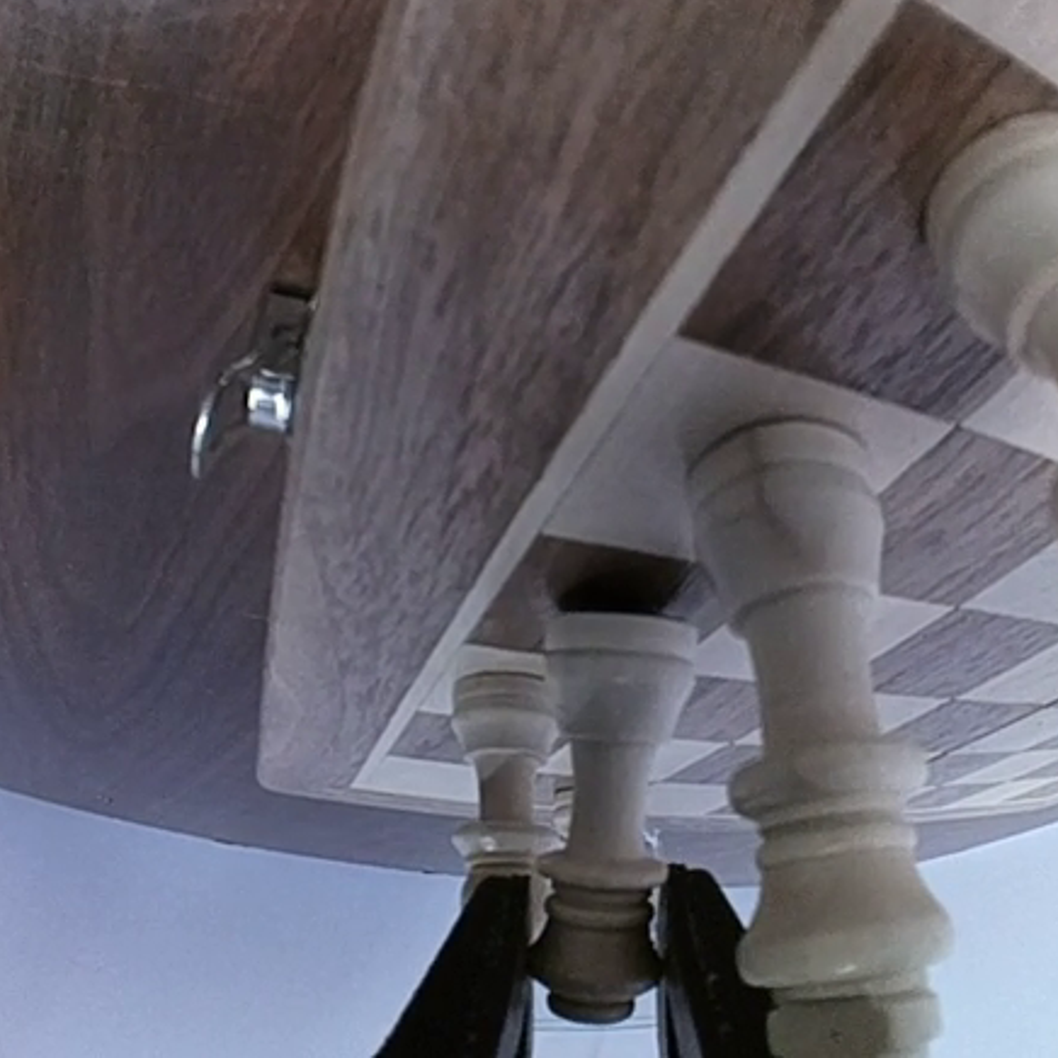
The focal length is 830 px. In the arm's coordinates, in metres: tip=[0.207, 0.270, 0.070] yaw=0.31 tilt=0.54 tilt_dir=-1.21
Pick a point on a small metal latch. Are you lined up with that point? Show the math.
Small metal latch: pixel (248, 396)
Spot straight below the gripper: (596, 910)
Error right in the image ≈ -0.034 m
Error up in the image ≈ 0.045 m
Image right, in the arm's axes = (cos(yaw), sin(yaw)) = (cos(0.31), sin(0.31)) = (0.952, 0.305)
Image up, in the arm's axes = (-sin(yaw), cos(yaw)) = (-0.305, 0.952)
Move = error right × image right + error up × image up = -0.034 × (0.952, 0.305) + 0.045 × (-0.305, 0.952) = (-0.046, 0.032) m
New position = tip + move = (0.207, 0.270) + (-0.046, 0.032) = (0.161, 0.302) m
Length of the move = √((-0.046)² + 0.032²) = 0.056 m
Lined up (within 0.02 m)? 0.056 ≥ 0.02, so no
